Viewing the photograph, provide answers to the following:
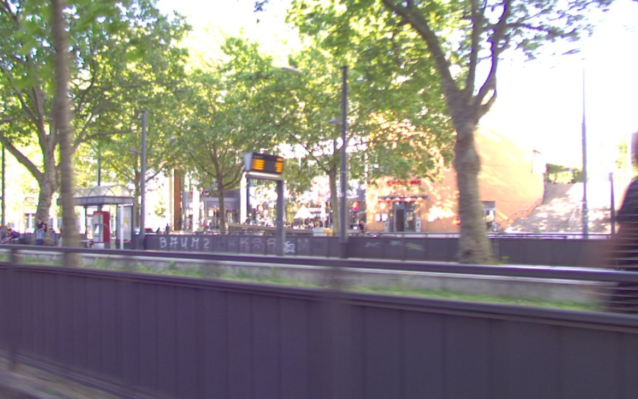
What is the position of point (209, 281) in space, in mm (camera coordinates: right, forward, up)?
(-2796, 13676, -2037)

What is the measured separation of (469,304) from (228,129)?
98.1 ft

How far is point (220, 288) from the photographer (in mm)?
11207

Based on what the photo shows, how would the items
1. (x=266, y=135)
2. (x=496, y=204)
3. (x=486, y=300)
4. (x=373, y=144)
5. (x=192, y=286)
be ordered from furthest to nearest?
1. (x=496, y=204)
2. (x=373, y=144)
3. (x=266, y=135)
4. (x=192, y=286)
5. (x=486, y=300)

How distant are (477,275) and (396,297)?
8.64ft

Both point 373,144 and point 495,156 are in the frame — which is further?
point 495,156

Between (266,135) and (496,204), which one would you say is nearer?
(266,135)

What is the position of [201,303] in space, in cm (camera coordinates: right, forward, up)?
(-210, 957, -180)

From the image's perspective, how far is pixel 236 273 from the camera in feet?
49.8

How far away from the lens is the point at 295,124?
38106 mm

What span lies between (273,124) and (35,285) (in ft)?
75.5

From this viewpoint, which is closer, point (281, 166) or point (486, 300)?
point (486, 300)

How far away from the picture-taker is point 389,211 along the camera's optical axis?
196ft

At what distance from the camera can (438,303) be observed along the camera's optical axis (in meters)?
9.55

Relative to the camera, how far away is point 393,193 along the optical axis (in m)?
59.6

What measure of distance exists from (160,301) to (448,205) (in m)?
50.9

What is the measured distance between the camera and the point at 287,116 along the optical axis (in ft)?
119

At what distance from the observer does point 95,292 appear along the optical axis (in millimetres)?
11078

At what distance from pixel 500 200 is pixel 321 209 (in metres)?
19.8

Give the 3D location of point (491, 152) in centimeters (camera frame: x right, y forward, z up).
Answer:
(1772, 6026, 476)

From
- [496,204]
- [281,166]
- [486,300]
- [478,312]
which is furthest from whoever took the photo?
[496,204]

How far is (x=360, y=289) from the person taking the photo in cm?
1183

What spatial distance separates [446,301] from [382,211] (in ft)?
168
